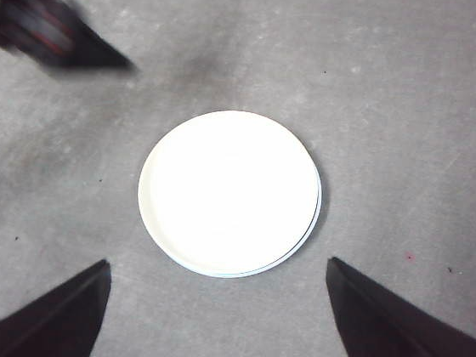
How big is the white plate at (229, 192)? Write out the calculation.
Physical size ≈ 20.5 cm
Edge pixels: (168, 256), (291, 132)
Size in pixels = √((291 − 168)² + (256 − 132)²) = 175 px
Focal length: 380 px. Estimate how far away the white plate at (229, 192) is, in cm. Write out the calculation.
Distance from the camera = focal length × physical size / size in pixels = 380 × 20.5 / 175 = 44.5 cm
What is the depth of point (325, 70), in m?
0.539
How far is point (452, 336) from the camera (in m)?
0.077
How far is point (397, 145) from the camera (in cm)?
46.2
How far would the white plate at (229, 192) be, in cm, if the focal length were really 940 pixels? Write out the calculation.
Distance from the camera = focal length × physical size / size in pixels = 940 × 20.5 / 175 = 110.1 cm
